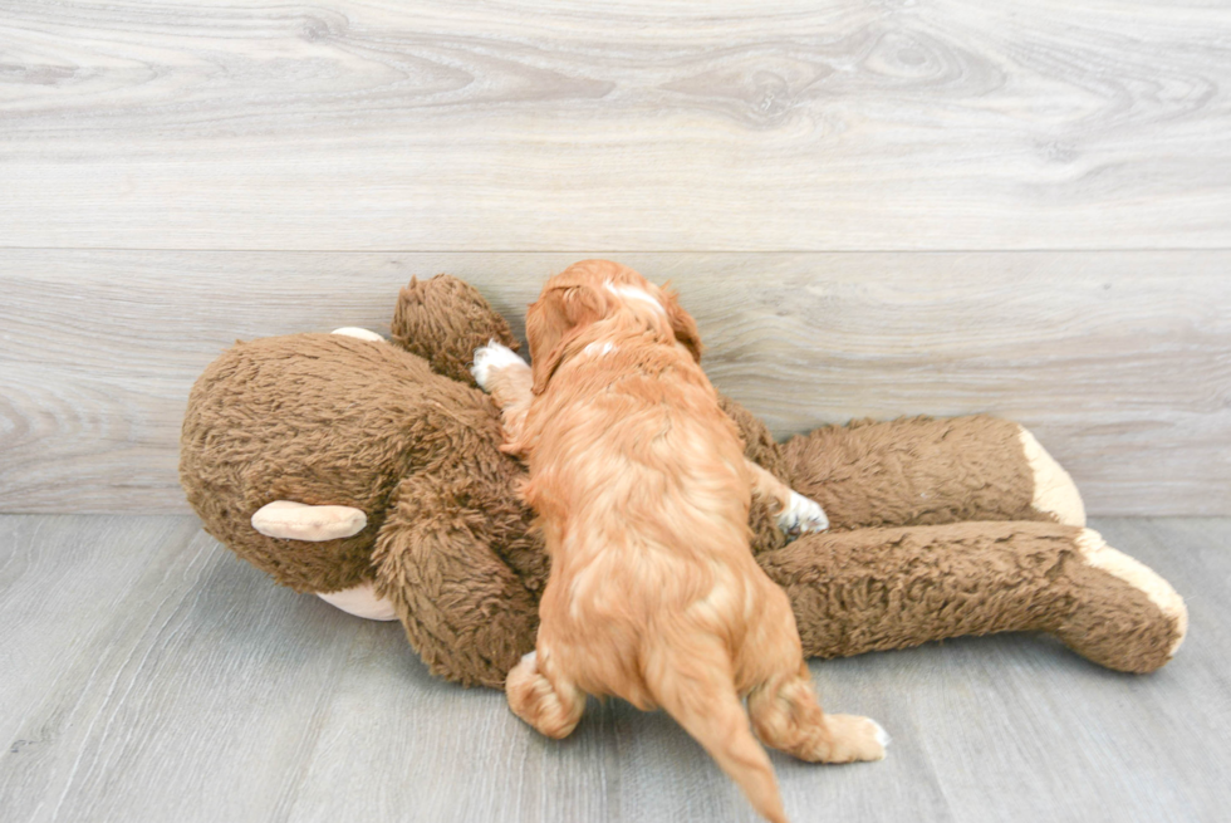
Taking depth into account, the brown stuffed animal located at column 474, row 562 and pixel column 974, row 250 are 418 millimetres apart.
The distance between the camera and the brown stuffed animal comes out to 683 millimetres.
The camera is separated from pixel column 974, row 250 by 768 millimetres.
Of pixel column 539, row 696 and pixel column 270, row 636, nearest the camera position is pixel column 539, row 696.
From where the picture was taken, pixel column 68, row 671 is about 733 millimetres away.
